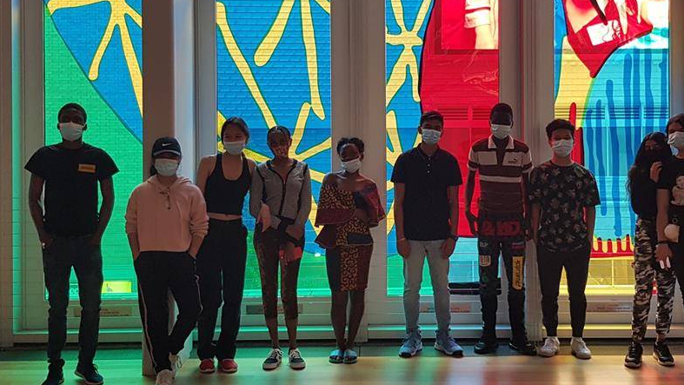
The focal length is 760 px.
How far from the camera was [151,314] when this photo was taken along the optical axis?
4.37m

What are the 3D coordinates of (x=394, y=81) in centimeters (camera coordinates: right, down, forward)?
(38, -82, 557)

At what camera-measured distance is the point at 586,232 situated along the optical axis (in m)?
4.93

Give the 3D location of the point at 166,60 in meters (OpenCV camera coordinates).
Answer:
(-1.08, -0.82, 4.72)

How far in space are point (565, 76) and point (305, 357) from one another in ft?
8.91

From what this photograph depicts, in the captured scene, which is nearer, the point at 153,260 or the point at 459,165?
the point at 153,260

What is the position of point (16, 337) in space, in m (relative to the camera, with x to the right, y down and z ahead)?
(-2.30, 1.02, 5.62)

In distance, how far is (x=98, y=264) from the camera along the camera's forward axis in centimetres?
453

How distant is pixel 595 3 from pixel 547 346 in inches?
97.7

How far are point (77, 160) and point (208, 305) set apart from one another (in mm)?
1138

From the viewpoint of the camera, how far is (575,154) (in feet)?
18.1

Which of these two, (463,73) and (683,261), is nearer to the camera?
(683,261)

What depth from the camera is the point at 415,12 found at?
5.53 metres

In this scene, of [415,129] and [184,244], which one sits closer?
[184,244]

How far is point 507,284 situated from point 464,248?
422mm

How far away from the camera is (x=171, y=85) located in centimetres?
472

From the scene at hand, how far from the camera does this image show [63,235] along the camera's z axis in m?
4.44

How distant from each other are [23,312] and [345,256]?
249 centimetres

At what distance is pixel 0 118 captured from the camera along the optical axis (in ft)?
18.2

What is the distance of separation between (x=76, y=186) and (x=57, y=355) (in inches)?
38.6

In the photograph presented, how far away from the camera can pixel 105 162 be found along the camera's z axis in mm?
4475
